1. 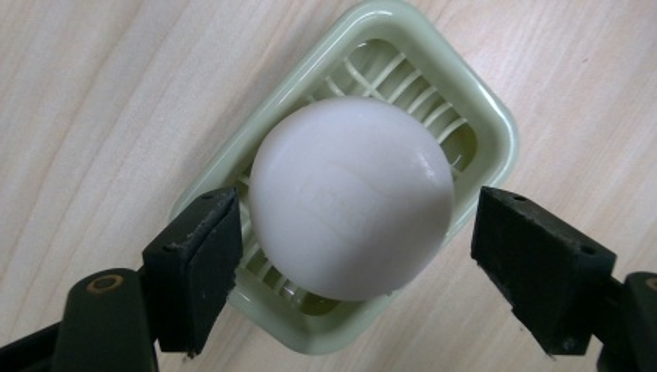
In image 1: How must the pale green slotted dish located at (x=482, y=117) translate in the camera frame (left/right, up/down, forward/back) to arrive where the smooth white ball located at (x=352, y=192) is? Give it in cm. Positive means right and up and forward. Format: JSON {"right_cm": -5.3, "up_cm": -2.9, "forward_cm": -2.8}
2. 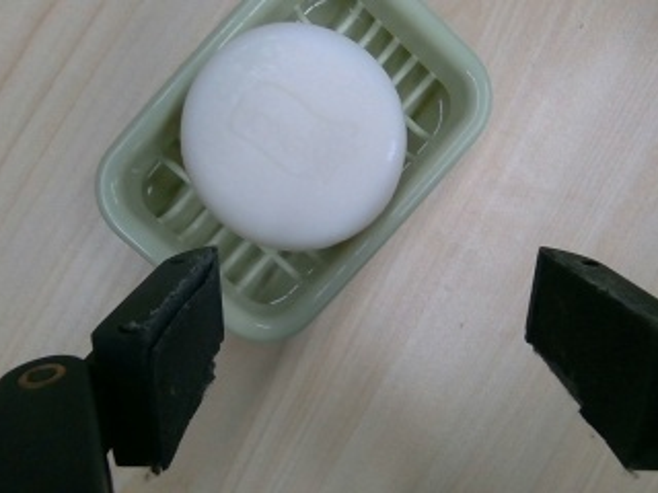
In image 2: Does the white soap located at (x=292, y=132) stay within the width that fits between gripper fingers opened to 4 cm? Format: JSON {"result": false}
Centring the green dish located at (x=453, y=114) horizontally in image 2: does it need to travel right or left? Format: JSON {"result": "left"}
